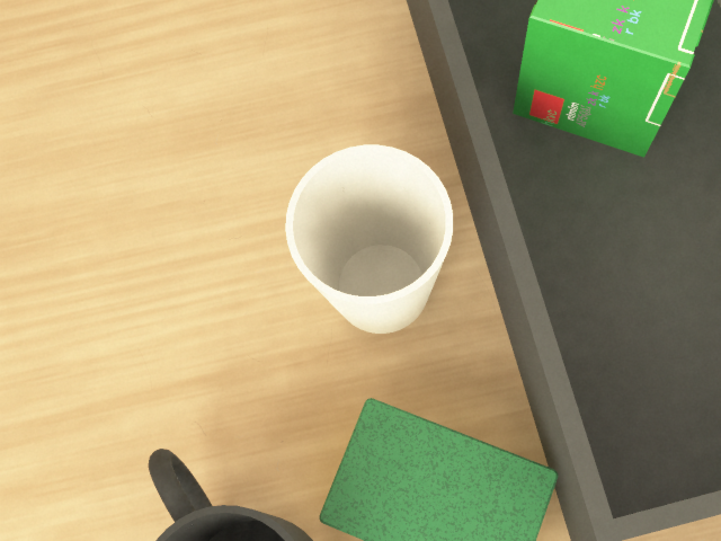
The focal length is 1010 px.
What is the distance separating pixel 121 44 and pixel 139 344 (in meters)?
0.17

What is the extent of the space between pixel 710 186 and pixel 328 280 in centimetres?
19.9

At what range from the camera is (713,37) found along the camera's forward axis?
52.9cm

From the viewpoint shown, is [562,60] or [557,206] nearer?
[562,60]

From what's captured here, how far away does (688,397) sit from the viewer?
1.569 feet

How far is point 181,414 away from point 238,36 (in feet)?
0.68

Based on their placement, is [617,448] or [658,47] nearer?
[658,47]

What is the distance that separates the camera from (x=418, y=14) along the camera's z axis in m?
0.52

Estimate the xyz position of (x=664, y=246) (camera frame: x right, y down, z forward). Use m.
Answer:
(0.150, -0.012, 0.500)

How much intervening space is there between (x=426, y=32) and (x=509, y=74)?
5.6cm

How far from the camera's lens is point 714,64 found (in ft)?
1.72

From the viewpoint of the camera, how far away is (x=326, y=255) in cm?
47.4

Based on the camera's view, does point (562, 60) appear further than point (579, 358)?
No

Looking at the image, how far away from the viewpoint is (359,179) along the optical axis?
0.44 meters

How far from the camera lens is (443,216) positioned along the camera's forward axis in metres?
0.42

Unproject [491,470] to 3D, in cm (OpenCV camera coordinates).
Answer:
(5.7, 8.7, 44.0)

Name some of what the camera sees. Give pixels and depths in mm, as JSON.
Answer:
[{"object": "cup", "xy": [371, 233], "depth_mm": 496}, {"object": "mug", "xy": [212, 517], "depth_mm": 420}, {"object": "sponge", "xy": [433, 484], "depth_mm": 440}]

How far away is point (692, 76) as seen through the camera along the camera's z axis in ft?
1.72
